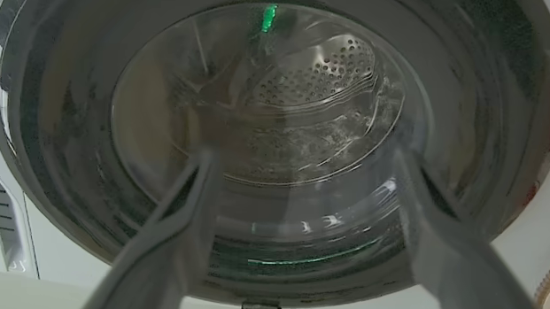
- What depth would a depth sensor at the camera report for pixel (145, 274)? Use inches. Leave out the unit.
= 3.1
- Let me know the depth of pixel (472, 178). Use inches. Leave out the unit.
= 15.9
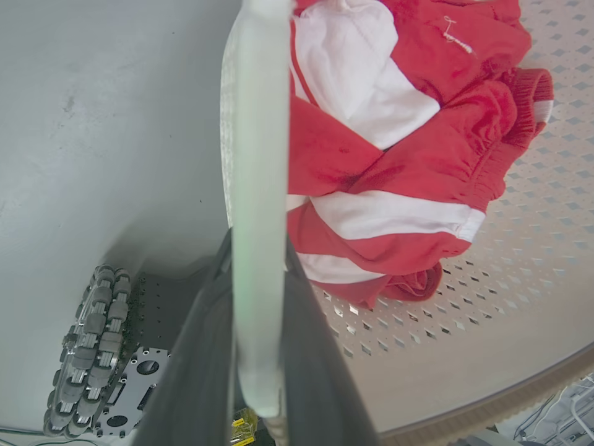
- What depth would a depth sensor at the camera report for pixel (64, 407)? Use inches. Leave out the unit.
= 10.4
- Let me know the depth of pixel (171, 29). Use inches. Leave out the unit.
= 13.1
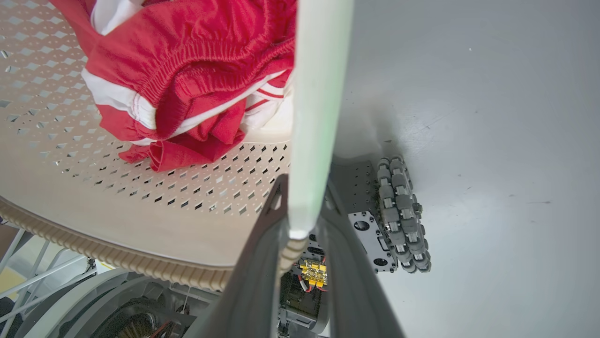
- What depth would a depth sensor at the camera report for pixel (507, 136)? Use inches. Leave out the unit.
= 15.0
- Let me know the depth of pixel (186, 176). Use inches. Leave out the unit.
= 8.1
